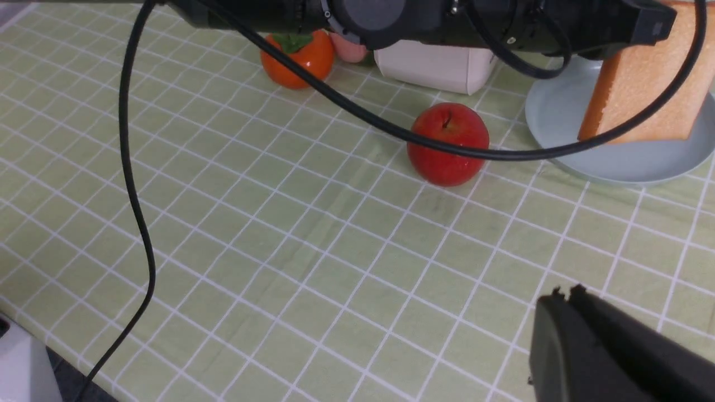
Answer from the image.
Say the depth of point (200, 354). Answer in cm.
46.2 centimetres
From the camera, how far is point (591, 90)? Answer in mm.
574 millimetres
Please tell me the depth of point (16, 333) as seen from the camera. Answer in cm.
50.2 centimetres
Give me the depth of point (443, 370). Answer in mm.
421 millimetres
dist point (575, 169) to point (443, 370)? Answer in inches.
9.3 inches
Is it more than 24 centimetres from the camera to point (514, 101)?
yes
